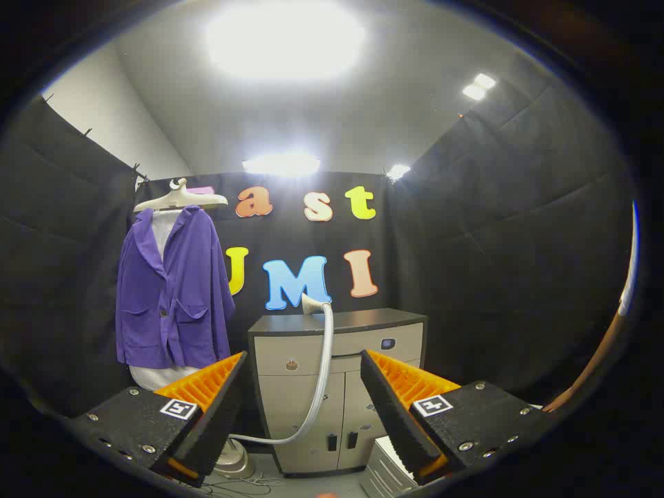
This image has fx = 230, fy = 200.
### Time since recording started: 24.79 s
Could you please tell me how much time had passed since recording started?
24.79 s

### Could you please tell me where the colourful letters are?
The colourful letters are on the black backdrop above the cabinet.

### Quick one: depth of the purple jacket at (173, 297)? (in meters)
0.51 m

### How much greater is the camera distance to point (331, 131) than to the grey two-door cabinet at (339, 387)? (in meters)
1.85 m

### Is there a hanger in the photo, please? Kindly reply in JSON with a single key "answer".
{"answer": "yes"}

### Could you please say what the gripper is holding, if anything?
The gripper isn't holding anything; its jaws are open and empty.

